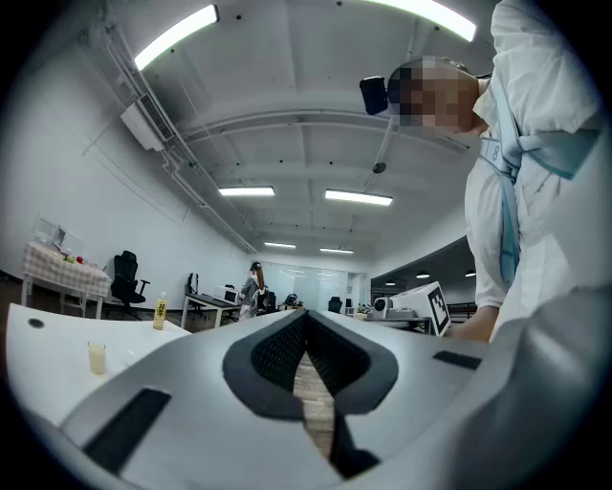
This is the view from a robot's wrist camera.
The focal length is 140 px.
* **sensor-to-point (274, 238) distance:** 20 ft.
* **farther one between point (385, 175) and point (320, 233):** Point (320, 233).
* **depth to point (186, 234):** 10 ft.
